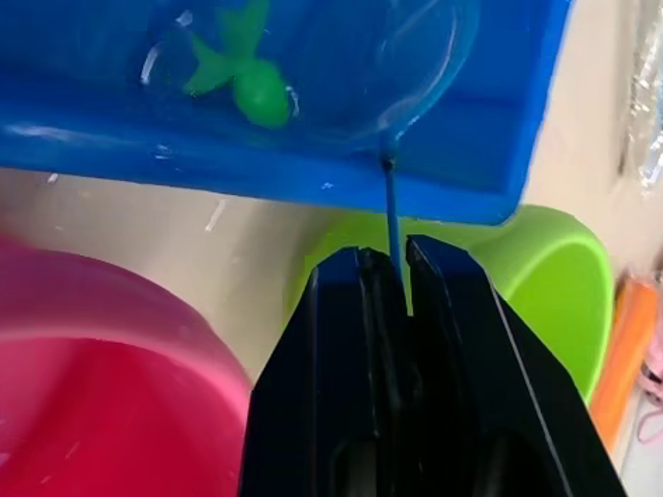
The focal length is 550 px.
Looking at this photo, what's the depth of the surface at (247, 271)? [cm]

roughly 21.1 cm

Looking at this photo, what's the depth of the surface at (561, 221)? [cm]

roughly 18.8 cm

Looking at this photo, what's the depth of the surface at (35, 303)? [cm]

roughly 8.9 cm

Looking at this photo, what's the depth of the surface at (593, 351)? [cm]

roughly 23.2 cm

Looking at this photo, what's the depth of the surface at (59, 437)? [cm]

roughly 16.0 cm

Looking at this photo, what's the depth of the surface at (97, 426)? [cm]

roughly 15.8 cm

